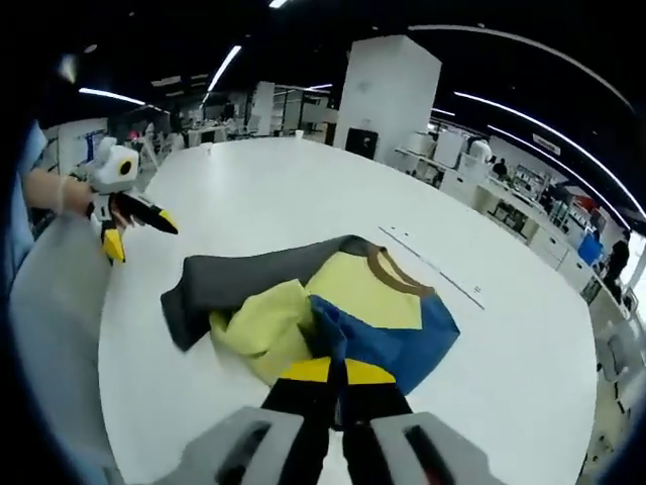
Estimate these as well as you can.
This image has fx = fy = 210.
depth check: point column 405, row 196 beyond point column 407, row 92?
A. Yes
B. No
B. No
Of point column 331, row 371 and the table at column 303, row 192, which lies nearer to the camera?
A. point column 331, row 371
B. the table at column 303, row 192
A. point column 331, row 371
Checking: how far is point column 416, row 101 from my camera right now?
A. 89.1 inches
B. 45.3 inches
A. 89.1 inches
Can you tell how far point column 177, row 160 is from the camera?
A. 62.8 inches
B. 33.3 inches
B. 33.3 inches
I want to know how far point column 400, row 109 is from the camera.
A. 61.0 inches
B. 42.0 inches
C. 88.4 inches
C. 88.4 inches
